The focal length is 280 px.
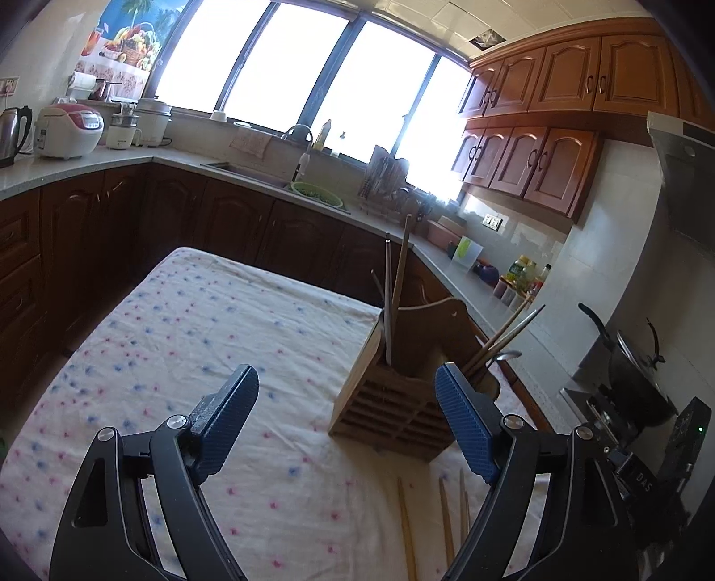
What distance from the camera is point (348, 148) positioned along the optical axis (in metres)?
1.756

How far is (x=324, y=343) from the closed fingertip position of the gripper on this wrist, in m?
0.309

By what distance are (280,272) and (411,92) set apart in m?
1.624

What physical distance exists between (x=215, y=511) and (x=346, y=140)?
201.7 centimetres

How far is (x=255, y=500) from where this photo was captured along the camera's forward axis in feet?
0.595

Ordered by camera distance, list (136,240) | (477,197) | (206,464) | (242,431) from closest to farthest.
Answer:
(206,464), (242,431), (136,240), (477,197)

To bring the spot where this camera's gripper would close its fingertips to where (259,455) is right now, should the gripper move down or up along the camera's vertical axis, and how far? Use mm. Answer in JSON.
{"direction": "down", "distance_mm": 122}

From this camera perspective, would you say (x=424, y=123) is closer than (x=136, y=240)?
No

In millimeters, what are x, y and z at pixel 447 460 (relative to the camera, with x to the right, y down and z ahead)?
(139, 223, 301)

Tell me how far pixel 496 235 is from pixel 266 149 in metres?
1.551

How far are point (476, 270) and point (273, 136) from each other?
148.9 centimetres

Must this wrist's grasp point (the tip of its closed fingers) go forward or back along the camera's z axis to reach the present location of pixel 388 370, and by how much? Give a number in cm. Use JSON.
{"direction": "forward", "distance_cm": 11.1}

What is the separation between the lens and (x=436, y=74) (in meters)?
1.531

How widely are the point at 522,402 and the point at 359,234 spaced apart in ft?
3.379

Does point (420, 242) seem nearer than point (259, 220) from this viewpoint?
No

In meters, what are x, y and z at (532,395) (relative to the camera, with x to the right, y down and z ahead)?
(0.430, 0.233, 0.490)

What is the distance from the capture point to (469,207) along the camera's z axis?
1894 millimetres

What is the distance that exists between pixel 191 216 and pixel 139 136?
0.666m

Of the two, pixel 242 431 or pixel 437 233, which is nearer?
pixel 242 431

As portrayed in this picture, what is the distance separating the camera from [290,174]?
1.617 metres

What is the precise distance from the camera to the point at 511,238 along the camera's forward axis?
4.522 ft

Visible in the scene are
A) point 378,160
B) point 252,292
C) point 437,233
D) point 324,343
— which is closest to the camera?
point 324,343

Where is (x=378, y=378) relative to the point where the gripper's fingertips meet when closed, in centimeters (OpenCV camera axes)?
(3.2, 4.4, 11.6)

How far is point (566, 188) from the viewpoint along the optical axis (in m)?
0.759

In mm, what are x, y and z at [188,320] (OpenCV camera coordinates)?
(-218, 38, 343)

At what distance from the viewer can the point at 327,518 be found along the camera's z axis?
19.0cm

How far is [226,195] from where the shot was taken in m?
1.157
